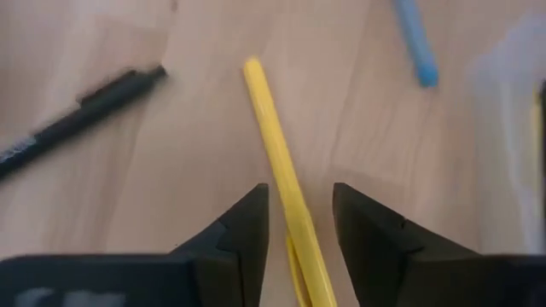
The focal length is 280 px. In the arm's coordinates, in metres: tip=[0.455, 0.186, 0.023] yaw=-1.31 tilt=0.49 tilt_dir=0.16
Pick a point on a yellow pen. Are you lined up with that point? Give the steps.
Yellow pen: pixel (302, 234)
Where the gripper would land: (292, 197)
Gap right in the image: about 0.004 m
Gap up in the image: about -0.017 m
Image right, in the arm's axes = (cos(yaw), sin(yaw)) = (cos(-1.31), sin(-1.31)) = (0.258, -0.966)
Image up, in the arm's axes = (-sin(yaw), cos(yaw)) = (0.966, 0.258)
Move = gap right * image right + gap up * image up = 0.004 * (0.258, -0.966) + (-0.017) * (0.966, 0.258) = (-0.015, -0.008) m
Target = tip + move = (0.455, 0.186) + (-0.015, -0.008) = (0.440, 0.178) m
Length of the move = sqrt((-0.015)^2 + (-0.008)^2) = 0.017 m
Lined up (within 0.02 m)? 0.017 < 0.02, so yes
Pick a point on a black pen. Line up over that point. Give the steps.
Black pen: pixel (114, 96)
Where the gripper would land: (292, 197)
Gap right in the image: about -0.082 m
Gap up in the image: about 0.046 m
Image right, in the arm's axes = (cos(yaw), sin(yaw)) = (cos(-1.31), sin(-1.31)) = (0.258, -0.966)
Image up, in the arm's axes = (-sin(yaw), cos(yaw)) = (0.966, 0.258)
Move = gap right * image right + gap up * image up = -0.082 * (0.258, -0.966) + 0.046 * (0.966, 0.258) = (0.023, 0.091) m
Target = tip + move = (0.455, 0.186) + (0.023, 0.091) = (0.478, 0.277) m
Length of the move = sqrt(0.023^2 + 0.091^2) = 0.094 m
Lined up to begin with (within 0.02 m)? 0.094 >= 0.02, so no
